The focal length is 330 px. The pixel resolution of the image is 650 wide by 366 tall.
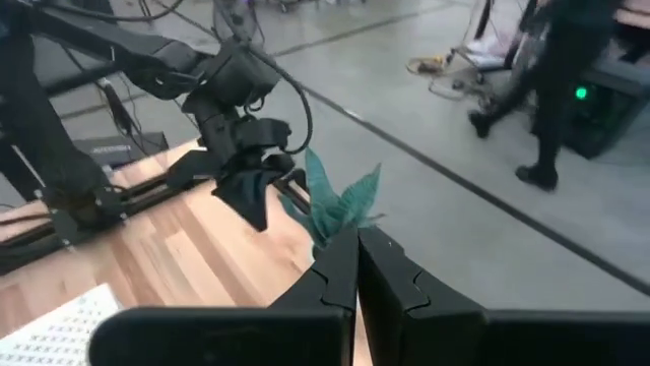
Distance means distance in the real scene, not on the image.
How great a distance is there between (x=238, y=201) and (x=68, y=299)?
437 millimetres

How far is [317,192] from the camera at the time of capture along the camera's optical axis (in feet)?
1.746

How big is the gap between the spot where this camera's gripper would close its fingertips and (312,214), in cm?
42.4

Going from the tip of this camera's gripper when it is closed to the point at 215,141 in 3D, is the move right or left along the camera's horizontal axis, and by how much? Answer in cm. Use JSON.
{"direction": "left", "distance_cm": 13.8}

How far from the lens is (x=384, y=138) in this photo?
253.9 cm

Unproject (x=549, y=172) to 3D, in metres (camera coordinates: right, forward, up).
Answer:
(1.481, 2.161, 0.084)

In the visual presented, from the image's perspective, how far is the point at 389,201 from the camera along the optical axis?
6.672 feet

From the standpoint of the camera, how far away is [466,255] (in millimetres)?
1747

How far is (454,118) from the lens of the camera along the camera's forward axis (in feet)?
9.142

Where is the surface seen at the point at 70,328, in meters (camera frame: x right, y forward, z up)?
(-0.307, 0.394, -0.173)

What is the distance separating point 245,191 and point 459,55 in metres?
3.895

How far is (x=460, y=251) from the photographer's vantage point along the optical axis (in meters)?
1.768

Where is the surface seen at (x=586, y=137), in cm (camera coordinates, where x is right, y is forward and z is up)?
(188.2, 235.8, 34.1)

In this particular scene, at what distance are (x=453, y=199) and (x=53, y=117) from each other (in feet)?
6.483

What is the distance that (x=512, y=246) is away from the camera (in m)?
1.799

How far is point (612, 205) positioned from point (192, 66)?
2.586 meters

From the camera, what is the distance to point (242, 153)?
15.54 inches

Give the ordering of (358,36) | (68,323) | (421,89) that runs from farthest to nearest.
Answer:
(358,36) → (421,89) → (68,323)

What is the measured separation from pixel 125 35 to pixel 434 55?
3911mm

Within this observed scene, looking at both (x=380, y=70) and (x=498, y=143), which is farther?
(x=380, y=70)

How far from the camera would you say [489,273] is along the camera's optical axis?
1.664m

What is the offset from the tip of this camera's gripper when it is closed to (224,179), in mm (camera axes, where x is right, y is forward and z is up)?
(-133, 293, 25)

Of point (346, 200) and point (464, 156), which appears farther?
point (464, 156)

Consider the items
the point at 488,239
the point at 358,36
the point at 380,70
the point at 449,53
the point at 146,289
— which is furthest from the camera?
the point at 358,36

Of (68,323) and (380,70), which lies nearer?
(68,323)

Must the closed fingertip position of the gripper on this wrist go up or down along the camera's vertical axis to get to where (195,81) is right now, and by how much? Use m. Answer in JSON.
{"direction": "up", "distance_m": 0.142}

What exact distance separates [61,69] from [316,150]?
1.615 meters
